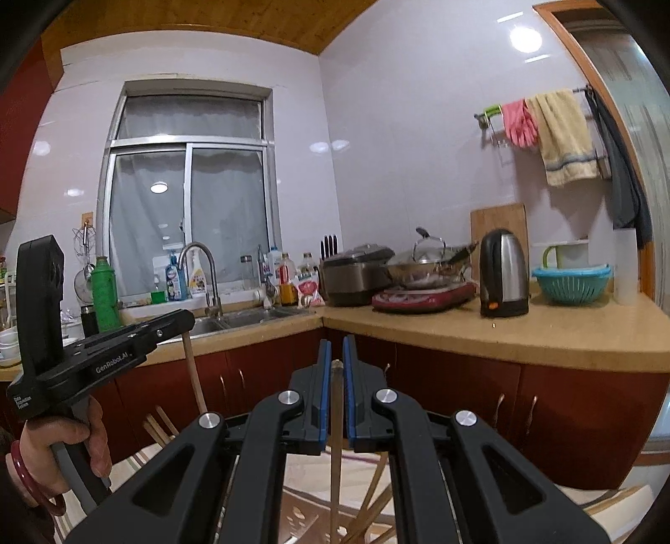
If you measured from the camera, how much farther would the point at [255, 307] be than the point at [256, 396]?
0.567 metres
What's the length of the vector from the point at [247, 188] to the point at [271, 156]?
0.275 metres
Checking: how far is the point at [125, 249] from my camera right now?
1.131 metres
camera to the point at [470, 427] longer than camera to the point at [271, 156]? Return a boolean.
false
